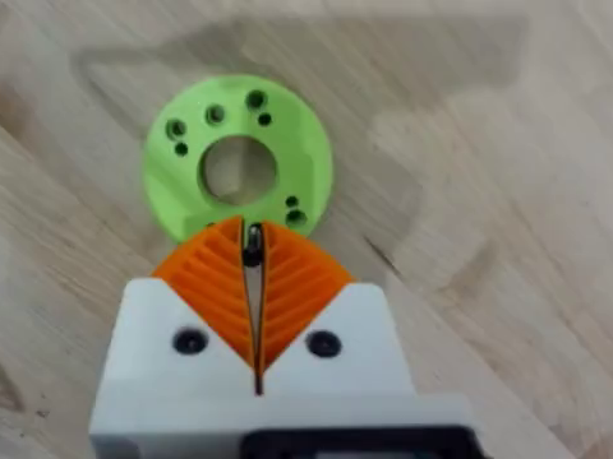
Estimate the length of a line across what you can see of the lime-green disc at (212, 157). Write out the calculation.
Real size: about 8.4 cm
Opposite edges: (145, 161), (330, 152)
Size in pixels = sqrt((330 - 145)^2 + (161 - 152)^2) = 185 px
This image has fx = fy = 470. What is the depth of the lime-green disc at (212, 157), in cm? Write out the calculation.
Depth = focal length * real size / size in pixels = 470 * 8.4 / 185 = 21.3 cm
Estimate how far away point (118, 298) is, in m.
0.254
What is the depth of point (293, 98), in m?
0.205
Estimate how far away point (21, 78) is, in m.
0.221
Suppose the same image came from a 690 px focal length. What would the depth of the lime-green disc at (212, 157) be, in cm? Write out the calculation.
Depth = focal length * real size / size in pixels = 690 * 8.4 / 185 = 31.3 cm
